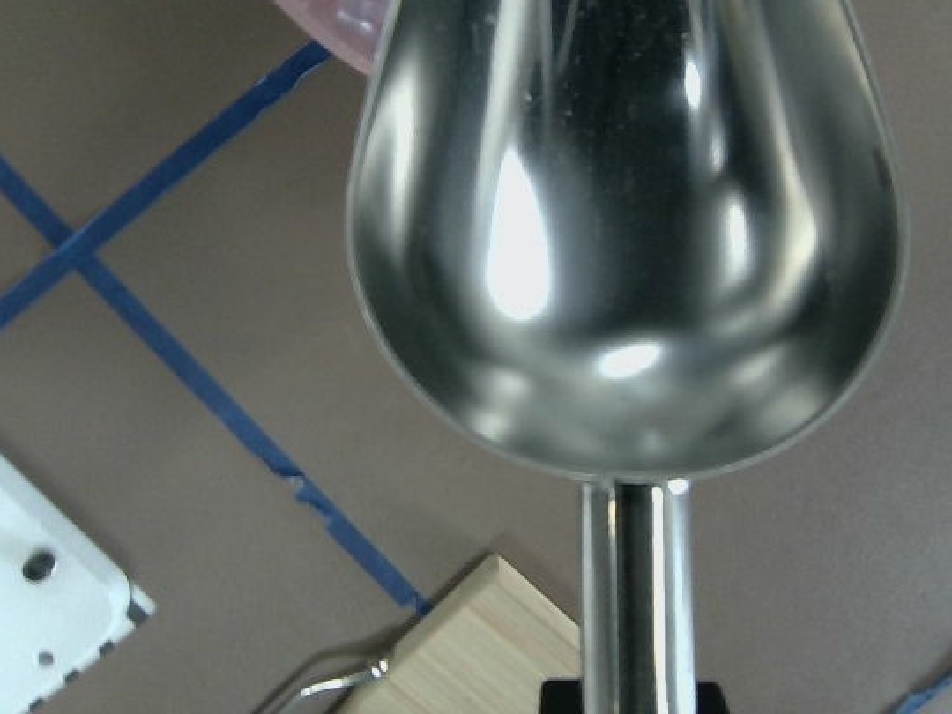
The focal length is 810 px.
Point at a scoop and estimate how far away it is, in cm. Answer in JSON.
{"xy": [624, 230], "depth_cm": 11.3}
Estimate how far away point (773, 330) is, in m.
0.118
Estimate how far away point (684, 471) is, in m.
0.112
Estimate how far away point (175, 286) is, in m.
0.324
